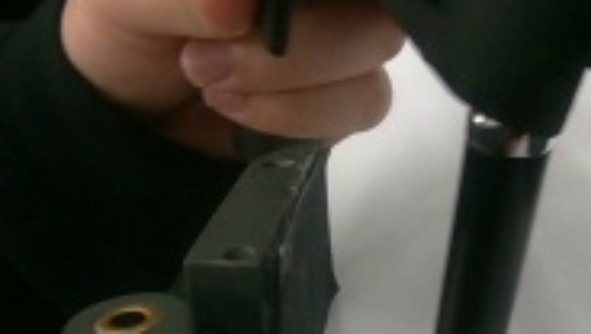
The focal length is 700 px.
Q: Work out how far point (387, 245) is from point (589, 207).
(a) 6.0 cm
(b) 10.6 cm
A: b
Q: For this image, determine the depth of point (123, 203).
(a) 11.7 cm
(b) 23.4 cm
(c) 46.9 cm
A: b
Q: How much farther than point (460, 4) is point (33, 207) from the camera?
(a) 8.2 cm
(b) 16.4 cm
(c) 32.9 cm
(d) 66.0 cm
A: b
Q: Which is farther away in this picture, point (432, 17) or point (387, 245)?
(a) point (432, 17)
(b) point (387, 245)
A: b
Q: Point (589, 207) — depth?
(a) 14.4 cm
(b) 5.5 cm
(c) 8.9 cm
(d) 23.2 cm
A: d
